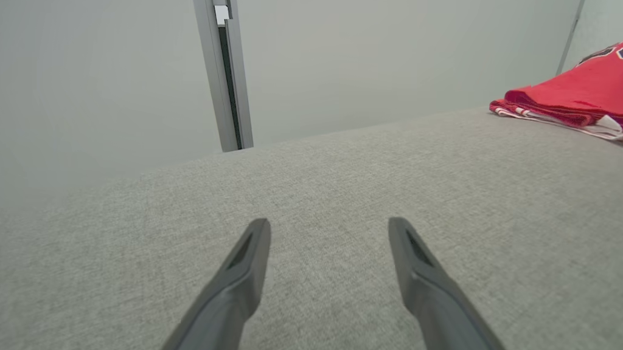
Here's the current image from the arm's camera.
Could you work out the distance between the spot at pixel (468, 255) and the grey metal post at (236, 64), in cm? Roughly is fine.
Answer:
approximately 53 centimeters
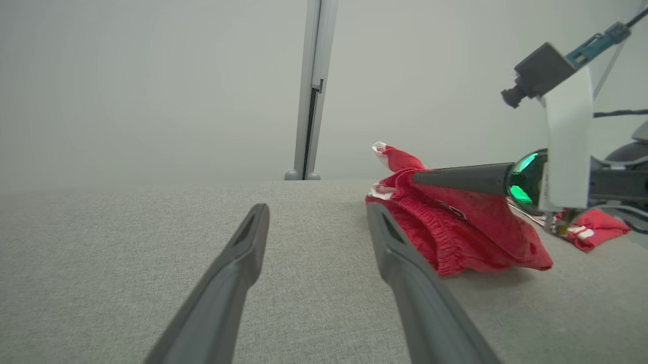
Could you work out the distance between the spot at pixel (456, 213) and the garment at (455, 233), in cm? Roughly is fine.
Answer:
approximately 2 centimeters
